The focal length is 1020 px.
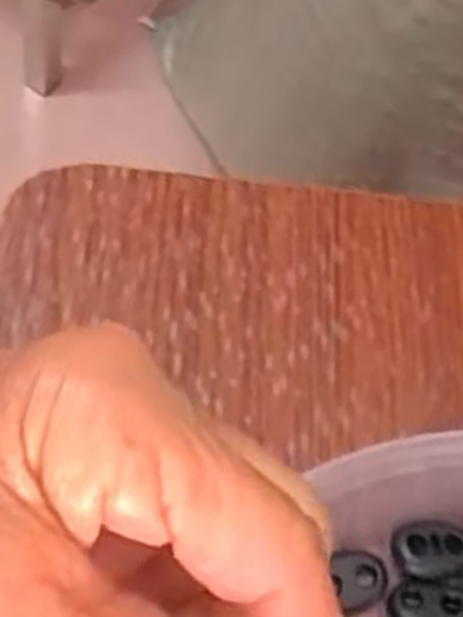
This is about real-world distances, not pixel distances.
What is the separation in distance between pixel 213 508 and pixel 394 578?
0.415 ft

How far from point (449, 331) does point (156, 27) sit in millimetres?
750

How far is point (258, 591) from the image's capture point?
17.2cm

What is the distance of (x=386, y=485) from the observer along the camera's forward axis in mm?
263

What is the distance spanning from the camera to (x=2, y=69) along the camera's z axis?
94.6 cm

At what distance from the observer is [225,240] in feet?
1.042

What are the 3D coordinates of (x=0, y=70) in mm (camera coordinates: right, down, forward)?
(-218, -224, 947)

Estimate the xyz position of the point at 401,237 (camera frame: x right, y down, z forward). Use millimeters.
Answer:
(54, -23, 324)

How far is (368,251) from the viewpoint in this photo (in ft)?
1.056

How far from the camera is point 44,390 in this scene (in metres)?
0.167

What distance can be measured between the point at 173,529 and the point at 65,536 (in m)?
0.018

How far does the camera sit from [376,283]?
317 millimetres

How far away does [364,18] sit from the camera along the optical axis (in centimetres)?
59.2

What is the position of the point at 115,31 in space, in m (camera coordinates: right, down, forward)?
(-0.115, -0.274, 0.990)

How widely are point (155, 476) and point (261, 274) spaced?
15.4 centimetres

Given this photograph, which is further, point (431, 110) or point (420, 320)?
point (431, 110)

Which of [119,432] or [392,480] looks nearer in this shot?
[119,432]

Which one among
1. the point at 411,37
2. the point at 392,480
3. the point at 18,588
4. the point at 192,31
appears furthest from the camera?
the point at 192,31

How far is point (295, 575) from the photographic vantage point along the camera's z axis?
0.564ft

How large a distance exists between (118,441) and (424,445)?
0.374 ft

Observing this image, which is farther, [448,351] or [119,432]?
[448,351]

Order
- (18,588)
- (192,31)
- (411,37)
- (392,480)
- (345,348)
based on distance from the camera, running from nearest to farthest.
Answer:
(18,588) → (392,480) → (345,348) → (411,37) → (192,31)

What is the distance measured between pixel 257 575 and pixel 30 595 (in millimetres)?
36
